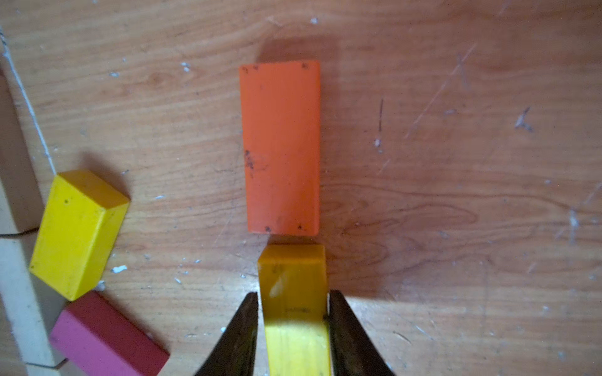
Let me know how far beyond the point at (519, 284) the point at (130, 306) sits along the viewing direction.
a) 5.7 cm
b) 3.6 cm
b
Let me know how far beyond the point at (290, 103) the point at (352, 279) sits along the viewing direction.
2.4 cm.
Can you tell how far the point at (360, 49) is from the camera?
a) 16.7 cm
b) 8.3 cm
b
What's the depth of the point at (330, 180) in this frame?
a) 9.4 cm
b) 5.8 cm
a
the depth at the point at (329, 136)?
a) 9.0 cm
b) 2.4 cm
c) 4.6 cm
a
